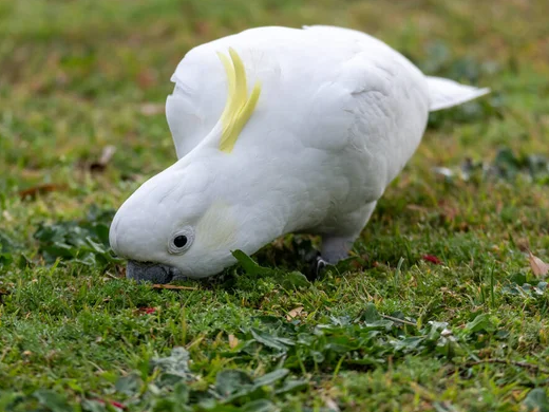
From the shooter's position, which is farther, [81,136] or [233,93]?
[81,136]

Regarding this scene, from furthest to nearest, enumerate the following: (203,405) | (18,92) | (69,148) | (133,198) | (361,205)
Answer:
(18,92) → (69,148) → (361,205) → (133,198) → (203,405)

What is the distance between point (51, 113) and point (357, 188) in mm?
3015

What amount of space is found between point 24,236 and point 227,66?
1357 millimetres

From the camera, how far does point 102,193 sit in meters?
4.29

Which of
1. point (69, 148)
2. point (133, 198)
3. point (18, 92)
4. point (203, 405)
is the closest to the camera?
point (203, 405)

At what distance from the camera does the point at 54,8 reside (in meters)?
7.09

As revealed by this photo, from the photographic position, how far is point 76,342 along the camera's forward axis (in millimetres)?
2609

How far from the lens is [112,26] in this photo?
22.0 ft

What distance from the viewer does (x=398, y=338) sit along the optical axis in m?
2.68

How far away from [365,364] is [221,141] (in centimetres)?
95

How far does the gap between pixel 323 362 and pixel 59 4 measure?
5.61 meters

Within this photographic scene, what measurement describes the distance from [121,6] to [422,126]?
13.3ft

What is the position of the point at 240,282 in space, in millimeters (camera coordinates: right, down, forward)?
(-128, 285, 3035)

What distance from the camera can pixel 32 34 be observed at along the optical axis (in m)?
6.53

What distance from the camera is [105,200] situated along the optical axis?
4172 millimetres

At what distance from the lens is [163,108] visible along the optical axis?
5.63 metres

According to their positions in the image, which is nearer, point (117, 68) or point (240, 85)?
point (240, 85)

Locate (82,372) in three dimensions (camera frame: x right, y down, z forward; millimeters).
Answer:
(-584, 507, 2475)

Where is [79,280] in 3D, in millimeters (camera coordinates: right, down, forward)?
(-762, 291, 3176)

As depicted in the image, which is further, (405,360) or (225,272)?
(225,272)

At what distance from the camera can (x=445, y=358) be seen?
2.56 meters

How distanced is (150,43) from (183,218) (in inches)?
160
